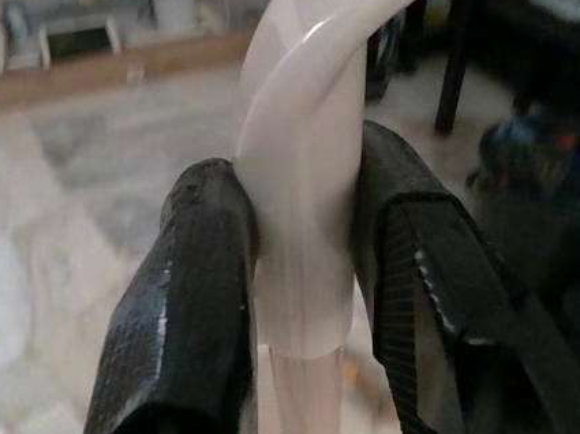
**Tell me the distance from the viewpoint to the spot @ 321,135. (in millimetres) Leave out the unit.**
76

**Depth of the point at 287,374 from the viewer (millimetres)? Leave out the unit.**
125

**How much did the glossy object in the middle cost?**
Can't tell from the photo.

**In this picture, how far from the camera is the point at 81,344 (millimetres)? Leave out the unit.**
1023

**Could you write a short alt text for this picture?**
A robotic gripper holds a smooth, pale, curved object above a blurred floor.

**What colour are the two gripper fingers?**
The gripper fingers are black.

